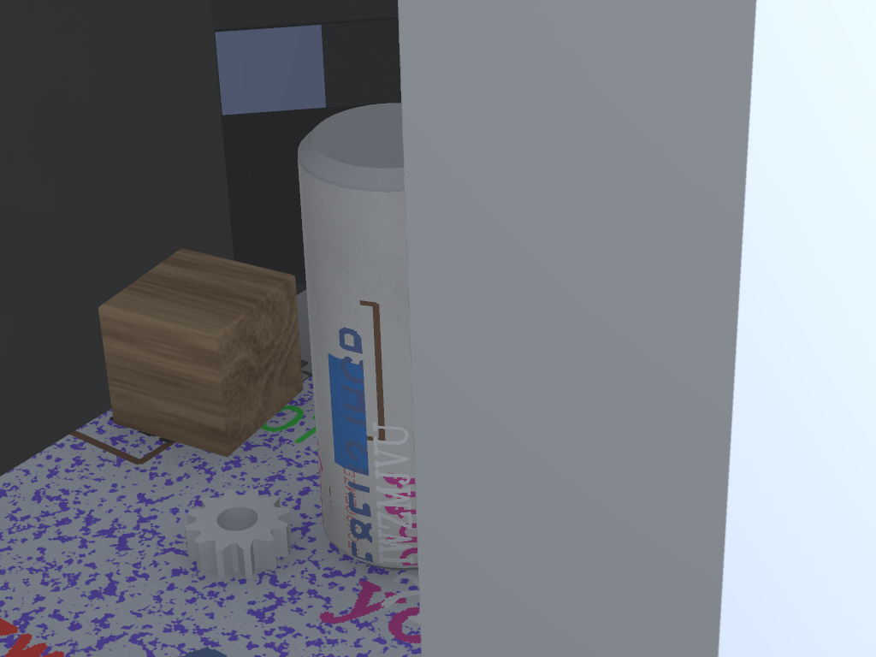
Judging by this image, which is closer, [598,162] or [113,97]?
[598,162]

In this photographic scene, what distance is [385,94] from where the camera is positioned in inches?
126.35

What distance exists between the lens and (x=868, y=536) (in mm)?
335

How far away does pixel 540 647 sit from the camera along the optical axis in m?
0.388

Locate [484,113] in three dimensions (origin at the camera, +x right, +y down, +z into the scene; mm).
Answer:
(9, -40, 331)

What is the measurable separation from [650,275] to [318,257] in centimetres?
18.0

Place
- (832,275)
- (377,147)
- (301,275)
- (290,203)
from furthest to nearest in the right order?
(290,203)
(301,275)
(377,147)
(832,275)

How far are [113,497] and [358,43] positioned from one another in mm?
2923

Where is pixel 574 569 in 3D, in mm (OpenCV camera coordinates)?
(29, 50, 373)

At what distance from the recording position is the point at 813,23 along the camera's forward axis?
0.294 metres

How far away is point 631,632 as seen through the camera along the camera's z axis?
0.374 meters

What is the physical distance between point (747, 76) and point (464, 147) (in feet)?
0.193

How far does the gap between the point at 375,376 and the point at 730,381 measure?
184 mm

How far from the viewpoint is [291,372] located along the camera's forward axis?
0.621 meters

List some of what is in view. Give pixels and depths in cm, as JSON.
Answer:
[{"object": "block", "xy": [202, 350], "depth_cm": 57.8}]

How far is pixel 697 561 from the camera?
0.357 meters

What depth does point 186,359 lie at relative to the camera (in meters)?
0.584

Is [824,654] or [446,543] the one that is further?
[446,543]
